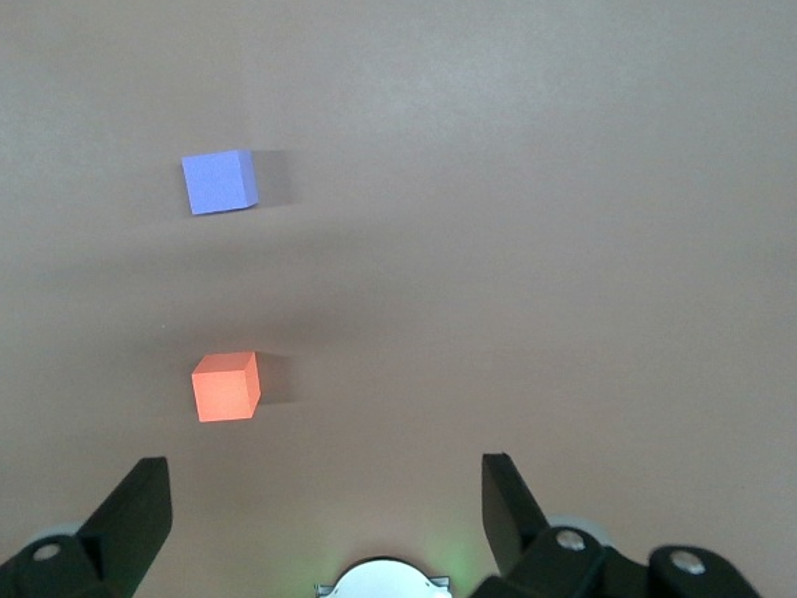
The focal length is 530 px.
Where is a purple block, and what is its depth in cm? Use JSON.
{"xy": [220, 183], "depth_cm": 55.5}
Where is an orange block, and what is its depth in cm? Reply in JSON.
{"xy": [225, 386], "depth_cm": 61.0}
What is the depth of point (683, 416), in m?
0.668
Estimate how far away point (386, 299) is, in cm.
64.3
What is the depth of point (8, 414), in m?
0.690
